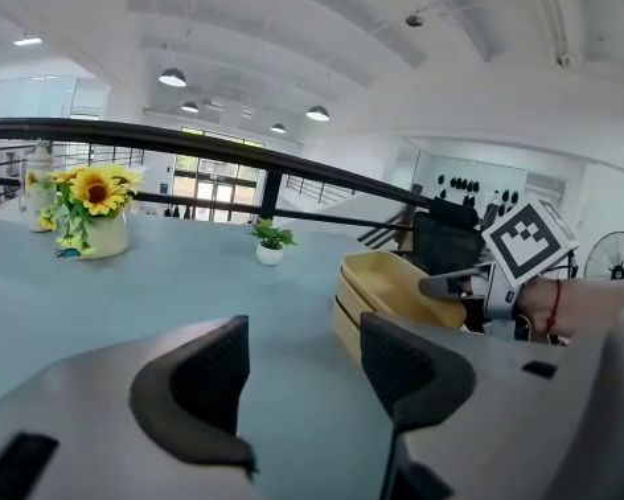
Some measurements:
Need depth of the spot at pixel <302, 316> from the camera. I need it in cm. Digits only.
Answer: 32.0
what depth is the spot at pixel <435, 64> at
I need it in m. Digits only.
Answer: 2.387
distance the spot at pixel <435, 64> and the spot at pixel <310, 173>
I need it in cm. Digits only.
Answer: 408.1
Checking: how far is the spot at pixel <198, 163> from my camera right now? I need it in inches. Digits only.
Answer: 198.0
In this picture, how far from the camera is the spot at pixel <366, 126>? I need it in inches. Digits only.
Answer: 159.1
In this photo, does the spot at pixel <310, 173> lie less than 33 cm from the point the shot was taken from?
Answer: Nope.
